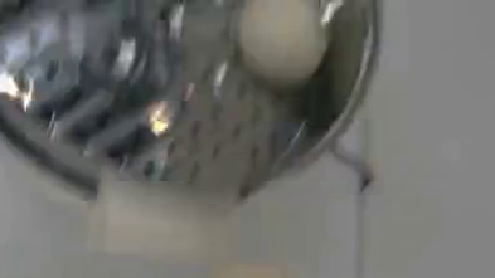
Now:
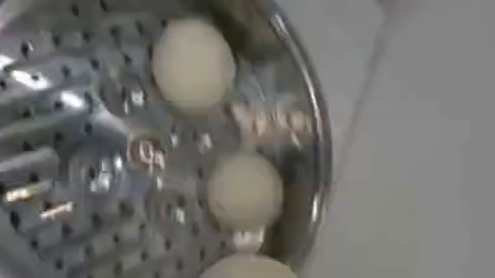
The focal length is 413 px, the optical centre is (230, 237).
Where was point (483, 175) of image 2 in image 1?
out of view
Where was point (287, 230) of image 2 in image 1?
[344, 54]
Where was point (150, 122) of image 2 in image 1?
out of view
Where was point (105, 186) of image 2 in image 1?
[130, 66]
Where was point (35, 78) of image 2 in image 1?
out of view
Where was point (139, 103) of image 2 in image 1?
out of view
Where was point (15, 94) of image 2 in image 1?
out of view
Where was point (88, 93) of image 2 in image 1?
out of view
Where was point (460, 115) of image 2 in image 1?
out of view
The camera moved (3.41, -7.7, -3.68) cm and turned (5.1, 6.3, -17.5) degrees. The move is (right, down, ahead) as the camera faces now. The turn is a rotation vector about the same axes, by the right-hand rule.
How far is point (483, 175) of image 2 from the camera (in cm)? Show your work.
Same point in image 1: out of view, so can't triangulate
Estimated depth ≈ 62.6 cm
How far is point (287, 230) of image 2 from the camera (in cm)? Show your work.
Same point in image 1: (344, 54)
Lens distortion: small
Without the rotation = (344, 54) rotated by (-5.1, -6.3, 17.5) degrees = (335, 134)
Disparity in y = 134 - 230 = -96 px
Pixels from centre = 134 - 237 = -103 px
Depth = (focal length · move down - pixels from centre · move ahead) / disparity = (413 · (-7.7) - (-103) · (-3.68)) / (-96) = (-3180.1 - 379.04) / (-96) = -3559.14 / (-96) = 37.1 cm
